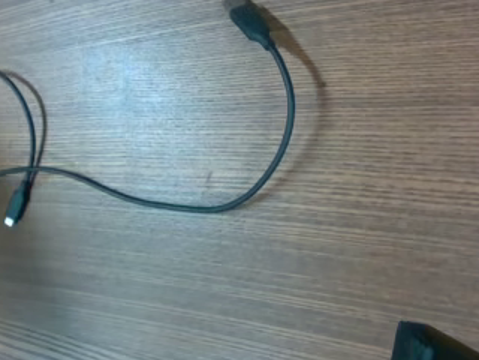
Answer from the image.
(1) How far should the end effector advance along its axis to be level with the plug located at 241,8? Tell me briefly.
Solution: 24.4 cm.
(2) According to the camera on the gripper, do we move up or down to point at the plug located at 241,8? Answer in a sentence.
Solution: Shift up, then it points at the plug located at 241,8.
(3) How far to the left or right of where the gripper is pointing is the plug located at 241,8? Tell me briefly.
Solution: Estimate: 4.4 cm to the right.
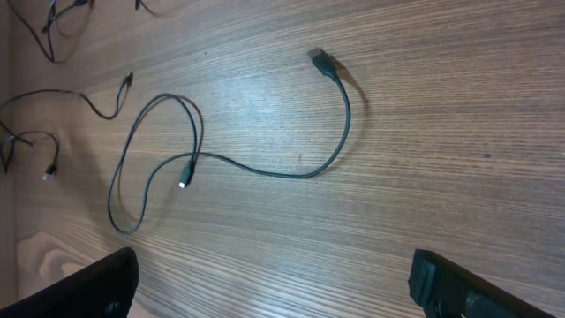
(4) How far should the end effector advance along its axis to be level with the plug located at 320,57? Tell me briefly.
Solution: 24.2 cm.
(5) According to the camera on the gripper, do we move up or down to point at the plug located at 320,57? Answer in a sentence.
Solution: Shift up, then it points at the plug located at 320,57.
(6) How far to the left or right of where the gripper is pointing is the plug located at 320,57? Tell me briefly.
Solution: Estimate: 4.1 cm to the right.
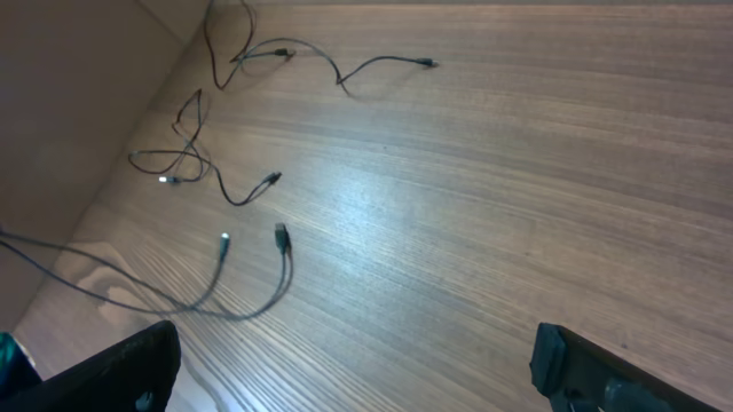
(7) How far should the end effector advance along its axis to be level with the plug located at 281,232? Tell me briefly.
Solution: 38.0 cm.
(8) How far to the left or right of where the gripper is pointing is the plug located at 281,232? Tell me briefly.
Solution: Estimate: 11.5 cm to the left.
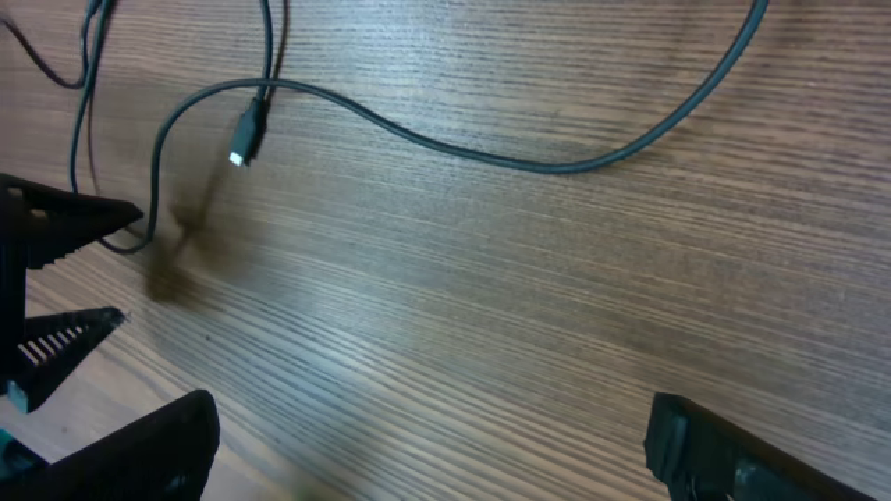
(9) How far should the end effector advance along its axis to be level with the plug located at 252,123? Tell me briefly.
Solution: 18.3 cm.
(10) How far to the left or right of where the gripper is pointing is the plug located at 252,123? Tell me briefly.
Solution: Estimate: 10.5 cm to the left.
